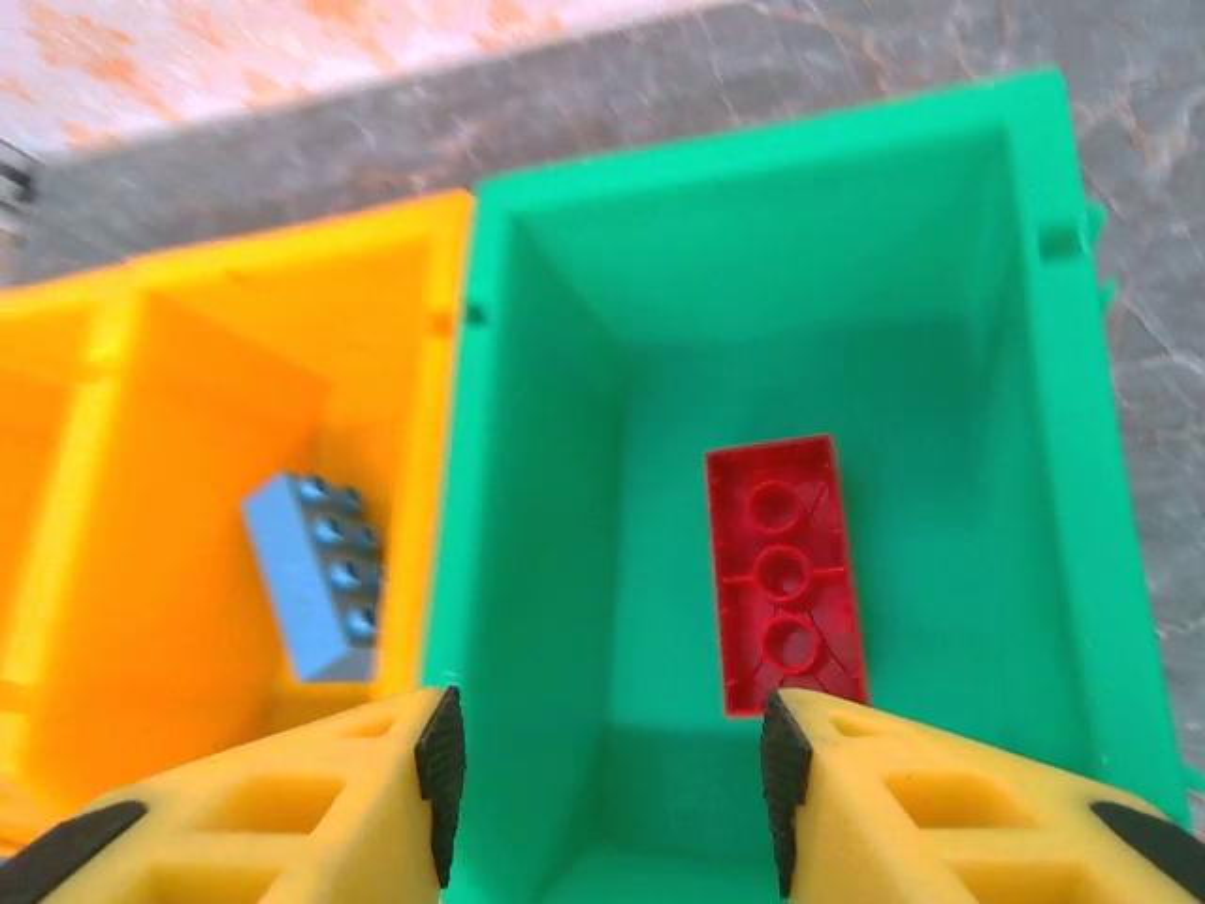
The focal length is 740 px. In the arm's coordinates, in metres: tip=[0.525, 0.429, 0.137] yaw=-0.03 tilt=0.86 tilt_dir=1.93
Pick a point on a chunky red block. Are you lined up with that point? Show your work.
Chunky red block: at (780, 547)
Spot straight below the gripper: (757, 709)
Gap right in the image ≈ 0.009 m
Gap up in the image ≈ 0.035 m
Image right, in the arm's axes = (cos(yaw), sin(yaw)) = (cos(-0.03), sin(-0.03)) = (1.000, -0.030)
Image up, in the arm's axes = (-sin(yaw), cos(yaw)) = (0.030, 1.000)
Move = gap right × image right + gap up × image up = 0.009 × (1.000, -0.030) + 0.035 × (0.030, 1.000) = (0.010, 0.035) m
Goal = tip + move = (0.525, 0.429) + (0.010, 0.035) = (0.535, 0.464) m
Distance to move = √(0.010² + 0.035²) = 0.036 m
Lined up (within 0.02 m)? 0.036 ≥ 0.02, so no
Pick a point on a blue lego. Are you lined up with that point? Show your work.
Blue lego: at (311, 541)
Spot straight below the gripper: (757, 709)
Gap right in the image ≈ -0.128 m
Gap up in the image ≈ 0.046 m
Image right, in the arm's axes = (cos(yaw), sin(yaw)) = (cos(-0.03), sin(-0.03)) = (1.000, -0.030)
Image up, in the arm's axes = (-sin(yaw), cos(yaw)) = (0.030, 1.000)
Move = gap right × image right + gap up × image up = -0.128 × (1.000, -0.030) + 0.046 × (0.030, 1.000) = (-0.127, 0.050) m
Goal = tip + move = (0.525, 0.429) + (-0.127, 0.050) = (0.398, 0.479) m
Distance to move = √((-0.127)² + 0.050²) = 0.136 m
Lined up (within 0.02 m)? 0.136 ≥ 0.02, so no
